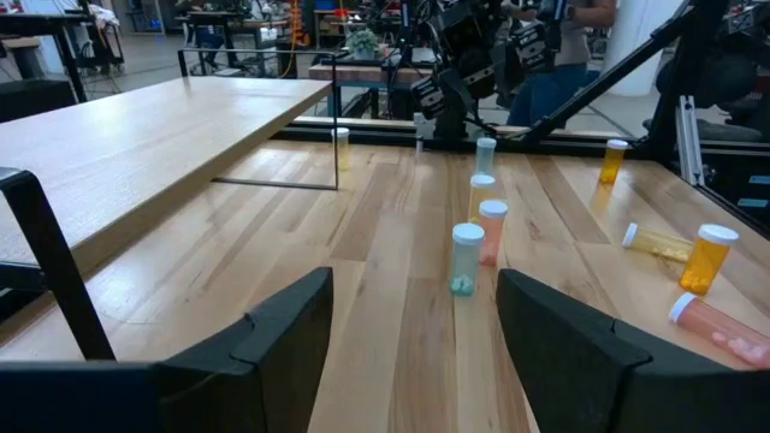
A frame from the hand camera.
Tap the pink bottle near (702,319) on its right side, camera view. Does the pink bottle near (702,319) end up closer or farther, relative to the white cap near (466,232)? Closer
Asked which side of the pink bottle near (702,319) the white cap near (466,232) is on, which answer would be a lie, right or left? Right
